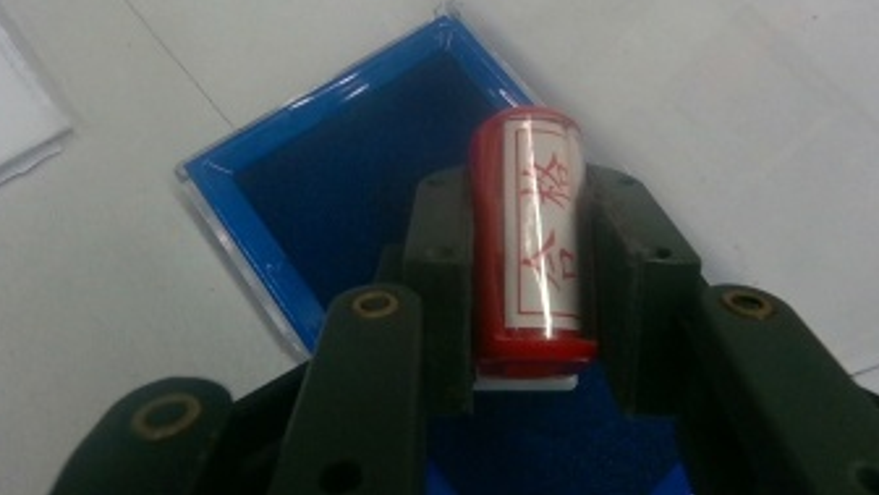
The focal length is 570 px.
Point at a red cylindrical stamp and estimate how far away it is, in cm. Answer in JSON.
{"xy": [527, 166], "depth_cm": 9.3}
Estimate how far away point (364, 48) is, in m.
0.175
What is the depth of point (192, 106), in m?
0.161
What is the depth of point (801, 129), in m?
0.183
